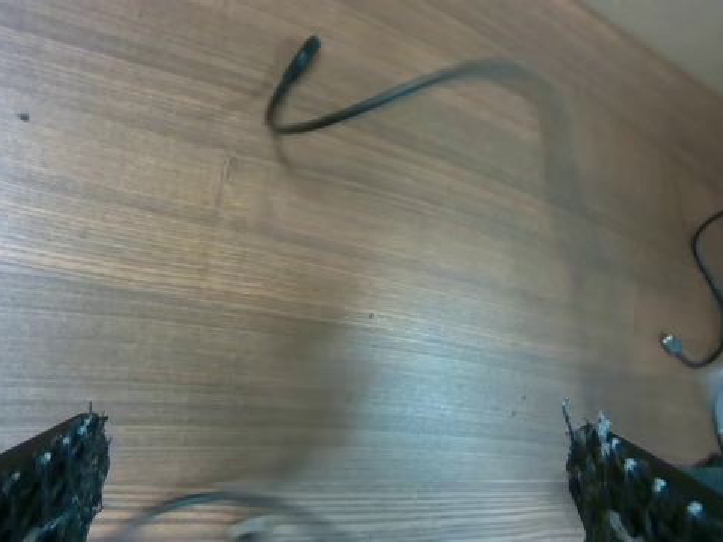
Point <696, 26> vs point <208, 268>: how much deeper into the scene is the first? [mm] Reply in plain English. Taking point <208, 268> as the reference, point <696, 26> is farther away by 230 mm.
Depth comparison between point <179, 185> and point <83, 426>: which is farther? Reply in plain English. Between point <179, 185> and point <83, 426>, the greater distance from the camera belongs to point <179, 185>.
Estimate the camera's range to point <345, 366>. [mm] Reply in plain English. From where the picture was taken, point <345, 366> is about 371 mm away.
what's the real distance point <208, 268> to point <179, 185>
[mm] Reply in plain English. Taking depth into account, point <208, 268> and point <179, 185> are 58 mm apart.
